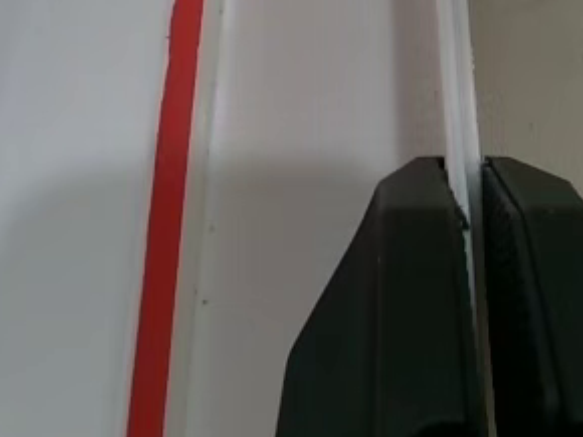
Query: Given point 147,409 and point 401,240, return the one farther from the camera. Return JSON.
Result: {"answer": "point 147,409"}
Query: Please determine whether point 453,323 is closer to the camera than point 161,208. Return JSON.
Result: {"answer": true}
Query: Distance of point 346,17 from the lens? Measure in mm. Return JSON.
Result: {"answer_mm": 130}
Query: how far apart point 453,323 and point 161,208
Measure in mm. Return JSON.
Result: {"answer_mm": 66}
